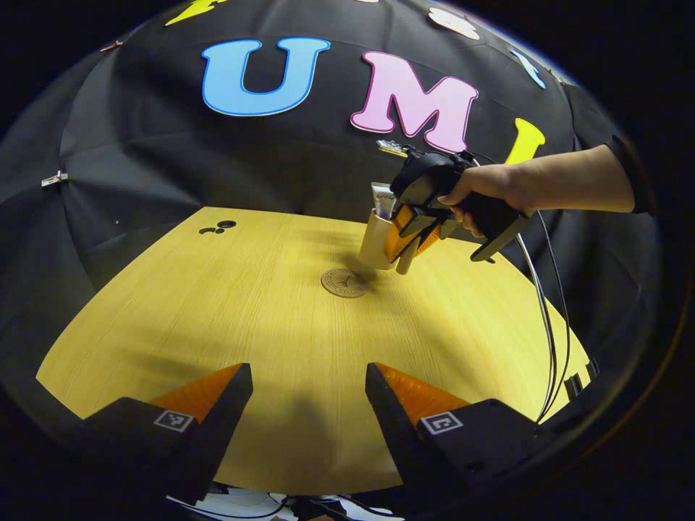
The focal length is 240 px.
<question>Please tell me whether the spot at pixel 177,304 or the spot at pixel 140,176 is farther from the camera.</question>
<answer>the spot at pixel 140,176</answer>
<question>which is deeper the cup at 376,242 or the yellow wooden table at 226,319</question>
<answer>the cup</answer>
<question>What distance is the spot at pixel 119,208 from the camera at? No need to be exact. Say it as you would aloud.</question>
<answer>sixteen inches</answer>
<question>Is the spot at pixel 133,325 more in the foreground than the round brown coaster at 344,282? (yes/no)</question>
<answer>yes</answer>
<question>I want to know how far the spot at pixel 304,278 is from the camera. No need to be exact. Say it as you would aloud.</question>
<answer>sixteen inches</answer>
<question>Camera distance of the spot at pixel 221,289? No need to be exact. Say it as you would aloud.</question>
<answer>thirteen inches</answer>
<question>Distance of the round brown coaster at 344,282 relative to the yellow wooden table at 226,319? No need to be exact. Say it as you would aloud.</question>
<answer>nine inches</answer>
